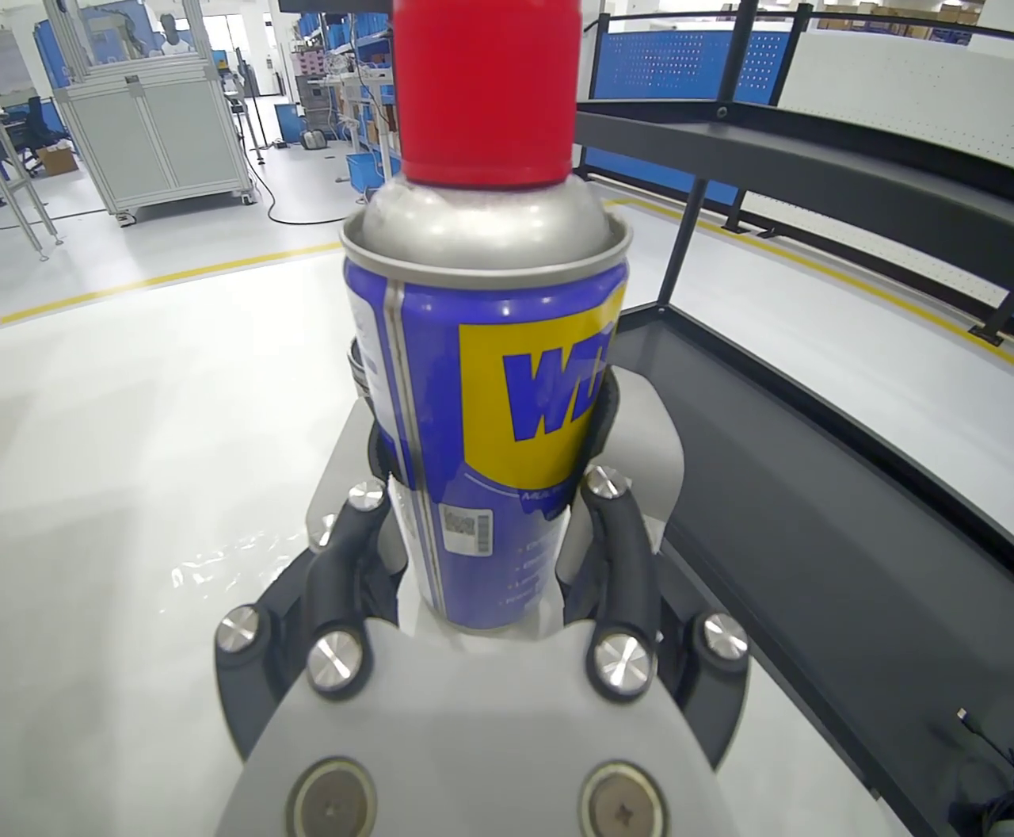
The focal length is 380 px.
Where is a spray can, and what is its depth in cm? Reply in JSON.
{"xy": [487, 269], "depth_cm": 6.5}
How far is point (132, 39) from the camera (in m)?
2.089
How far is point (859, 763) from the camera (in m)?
0.247
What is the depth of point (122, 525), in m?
0.190
